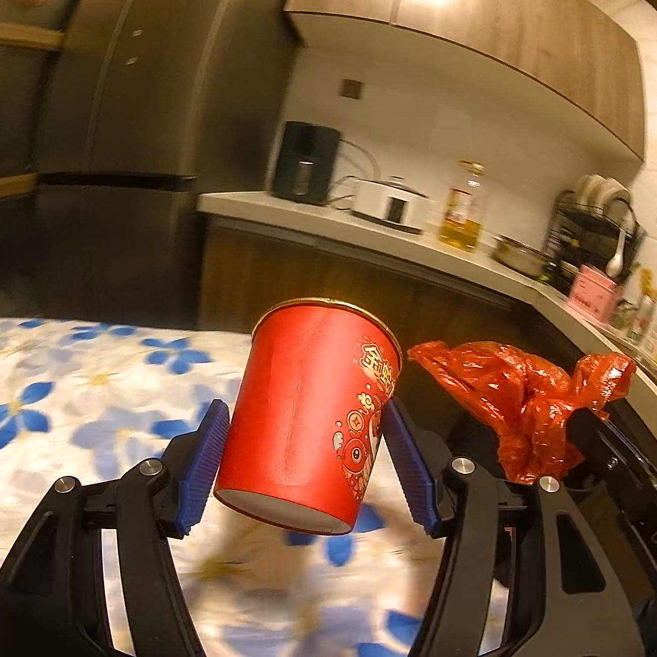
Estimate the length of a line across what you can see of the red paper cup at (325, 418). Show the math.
Physical span ≈ 5.5 cm
Edges: (238, 394), (380, 434)
Span in pixels = √((380 − 238)² + (434 − 394)²) = 148 px
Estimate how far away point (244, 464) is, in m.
0.091
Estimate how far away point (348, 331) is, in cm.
12.3
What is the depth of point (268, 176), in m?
1.217
